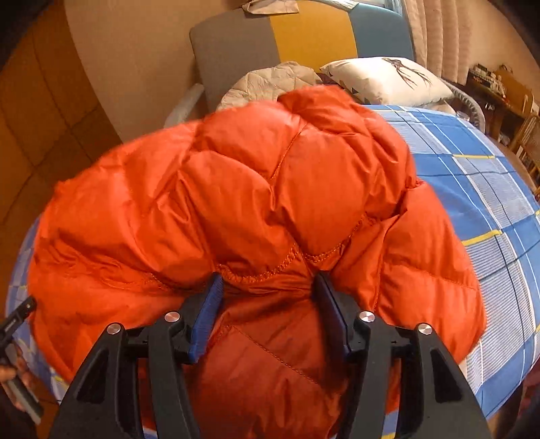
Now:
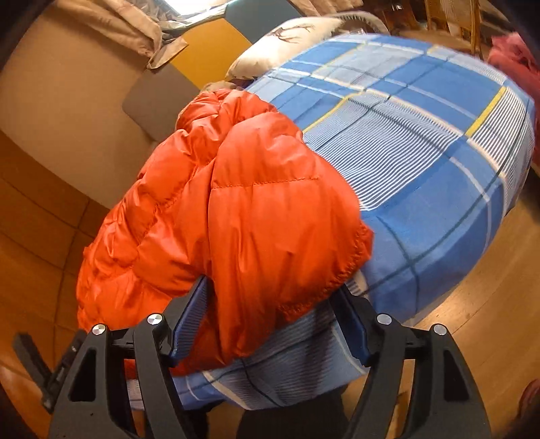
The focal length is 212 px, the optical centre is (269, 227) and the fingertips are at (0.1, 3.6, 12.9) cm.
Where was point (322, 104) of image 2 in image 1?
[473, 218]
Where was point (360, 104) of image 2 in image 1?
[500, 251]
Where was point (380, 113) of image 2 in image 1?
[510, 279]
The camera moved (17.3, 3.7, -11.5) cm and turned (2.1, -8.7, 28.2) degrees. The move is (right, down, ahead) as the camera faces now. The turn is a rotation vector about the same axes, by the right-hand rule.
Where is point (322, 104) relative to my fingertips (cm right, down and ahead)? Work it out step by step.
Match in image 1: (473, 218)
Lens distortion: too large to triangulate
Estimated depth ≈ 25.0 cm
Right of the camera ≈ 7.4 cm
Down from the camera ≈ -16.9 cm
From the fingertips = (right, down, depth) − fingertips = (7.4, -16.9, 25.0) − (0.1, 3.6, 12.9) = (7.3, -20.5, 12.1) cm
Between the fingers? no
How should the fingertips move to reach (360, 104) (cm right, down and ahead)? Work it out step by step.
Match in image 1: (500, 251)
Lens distortion: too large to triangulate
Estimated depth ≈ 20.6 cm
Right of the camera ≈ 11.0 cm
Down from the camera ≈ -14.7 cm
From the fingertips = (right, down, depth) − fingertips = (11.0, -14.7, 20.6) − (0.1, 3.6, 12.9) = (10.9, -18.3, 7.7) cm
Between the fingers? no
